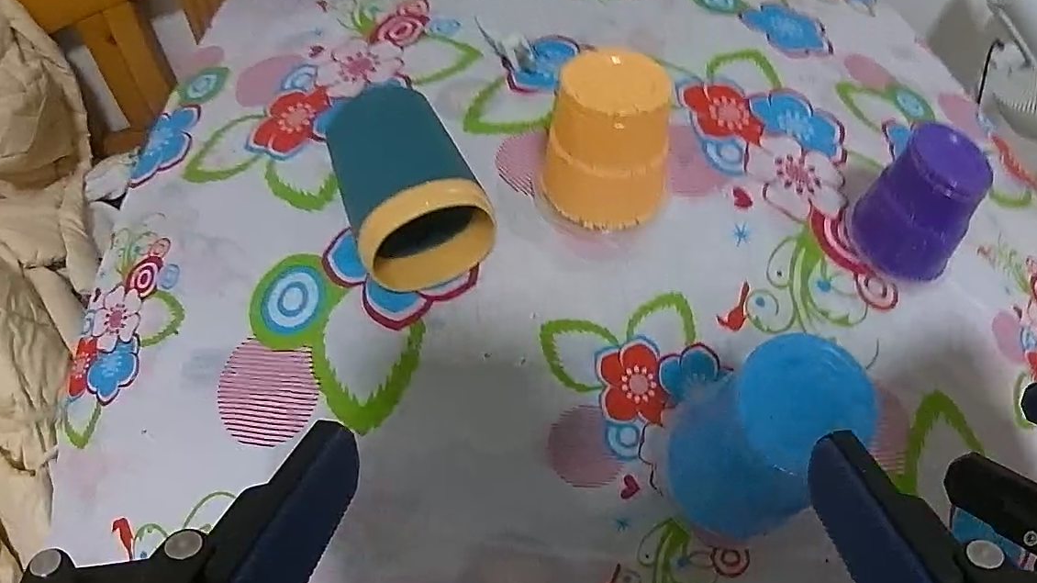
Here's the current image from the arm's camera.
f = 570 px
If the blue cup seen at x=771, y=435 were shoved straight away from the teal cup seen at x=408, y=187, which way would it slide in the camera's view, right or left? Answer in JSON.

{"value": "right"}

Project the centers of the orange cup seen at x=607, y=141 and the blue cup seen at x=771, y=435 onto the image's horizontal axis. Which end of the resulting interval, left or right, comes from the orange cup seen at x=607, y=141? Answer in JSON.

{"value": "left"}

To pass between the purple cup seen at x=922, y=201 and the teal cup seen at x=408, y=187 without going around either, which side of the purple cup seen at x=922, y=201 should the fingers skim past, left or right? Answer in JSON.

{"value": "left"}

From the camera's viewpoint, should the orange cup seen at x=607, y=141 be moved left or right to close the sideways gap to the purple cup seen at x=922, y=201? Answer in JSON.

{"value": "right"}

Advising a photographer using on-camera flash on two matching objects: which risks being underexposed, the purple cup seen at x=922, y=201 or the blue cup seen at x=771, y=435? Answer in JSON.

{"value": "the purple cup"}

